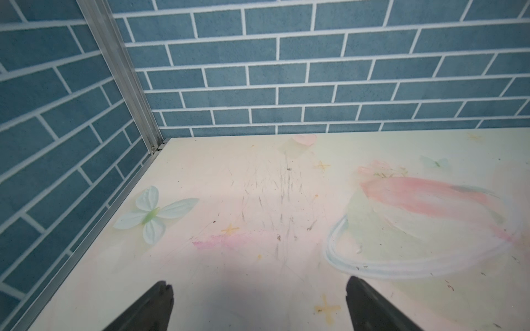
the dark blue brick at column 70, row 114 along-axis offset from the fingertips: 23 centimeters.
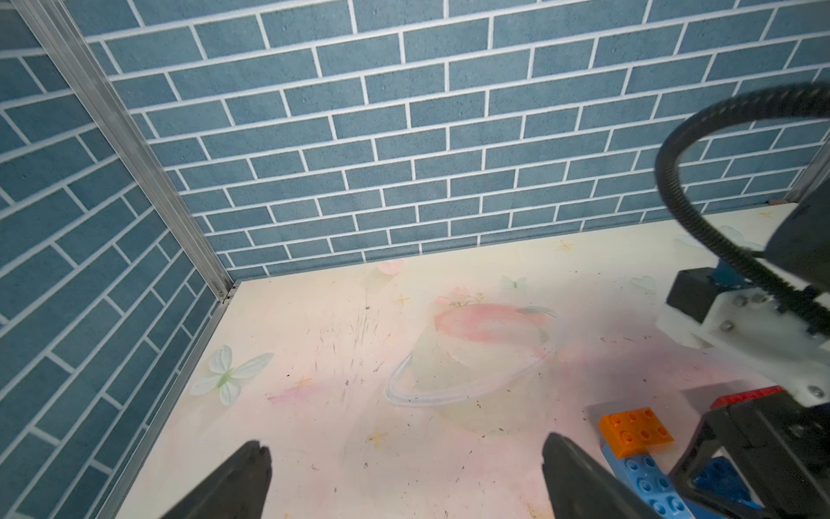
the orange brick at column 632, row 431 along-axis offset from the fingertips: 11 centimeters.
